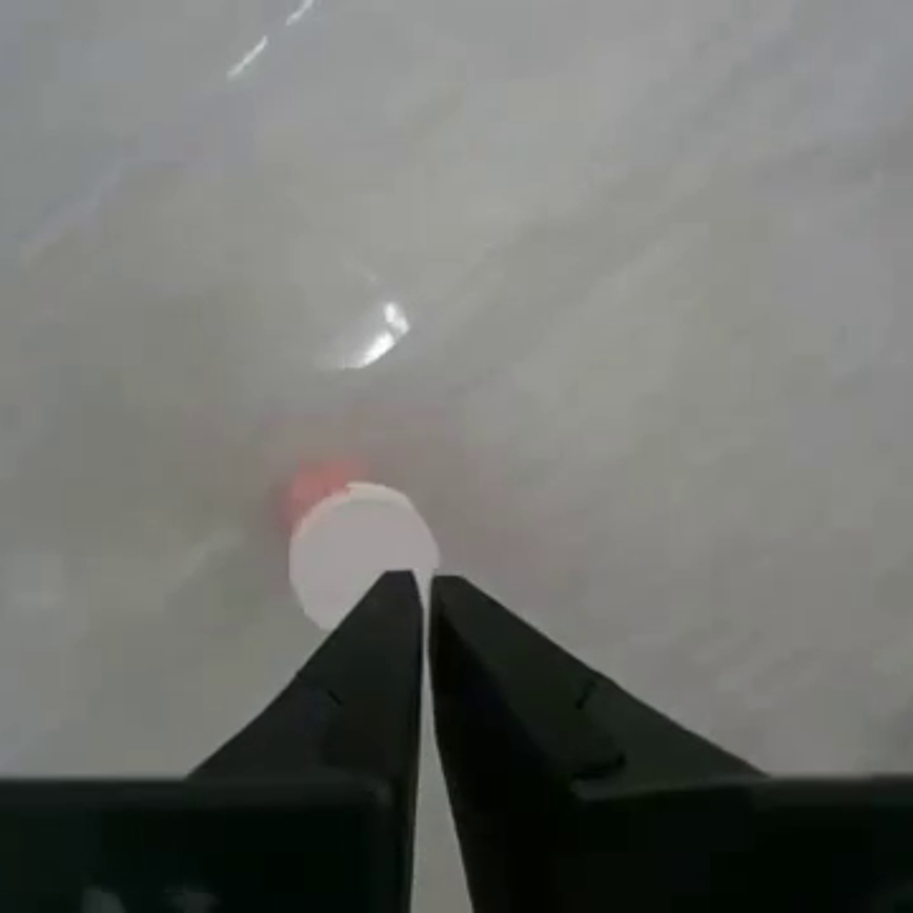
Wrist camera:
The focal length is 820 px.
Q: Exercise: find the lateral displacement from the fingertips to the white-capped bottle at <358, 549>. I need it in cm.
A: 0.9 centimeters left
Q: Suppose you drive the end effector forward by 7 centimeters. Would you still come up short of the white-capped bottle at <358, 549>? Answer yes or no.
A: no
